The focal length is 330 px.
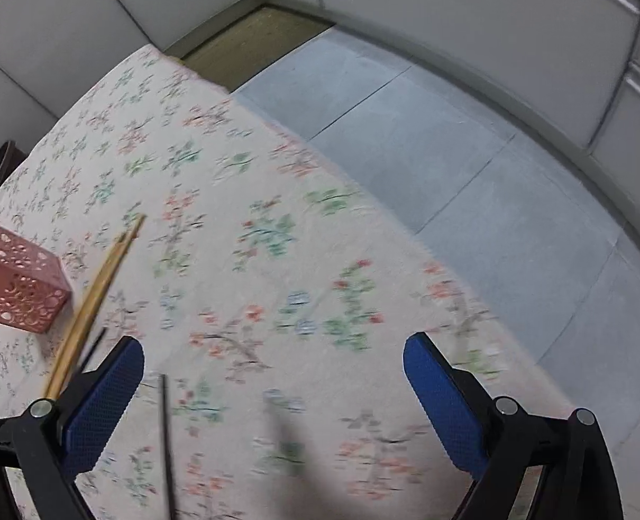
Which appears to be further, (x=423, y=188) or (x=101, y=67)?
(x=101, y=67)

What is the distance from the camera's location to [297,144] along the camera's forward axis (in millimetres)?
246

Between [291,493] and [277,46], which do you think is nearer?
[291,493]

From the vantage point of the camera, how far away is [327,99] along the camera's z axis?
0.682 metres

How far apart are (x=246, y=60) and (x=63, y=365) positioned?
911mm

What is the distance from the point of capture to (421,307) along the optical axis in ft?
0.586

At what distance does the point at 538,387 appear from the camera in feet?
0.466

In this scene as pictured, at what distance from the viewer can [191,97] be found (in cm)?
30.4

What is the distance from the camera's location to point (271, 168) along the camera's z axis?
0.788 ft

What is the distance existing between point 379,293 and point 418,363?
8.5 centimetres

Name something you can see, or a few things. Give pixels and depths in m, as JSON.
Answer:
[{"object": "dark chopstick", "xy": [169, 471], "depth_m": 0.175}]

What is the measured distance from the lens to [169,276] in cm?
22.9

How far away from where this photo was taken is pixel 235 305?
20.8cm

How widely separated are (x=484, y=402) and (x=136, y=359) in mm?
107

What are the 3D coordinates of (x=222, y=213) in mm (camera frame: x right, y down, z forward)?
(-73, -35, 237)

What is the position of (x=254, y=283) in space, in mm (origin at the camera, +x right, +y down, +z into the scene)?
(-43, 15, 210)

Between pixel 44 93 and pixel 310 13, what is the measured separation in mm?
880

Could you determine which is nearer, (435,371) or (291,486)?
(435,371)
